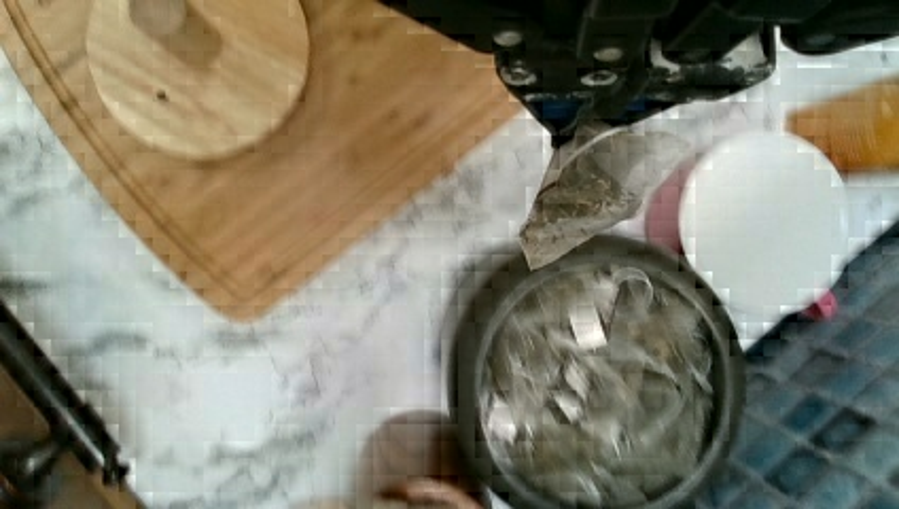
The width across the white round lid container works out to 10.4 cm.
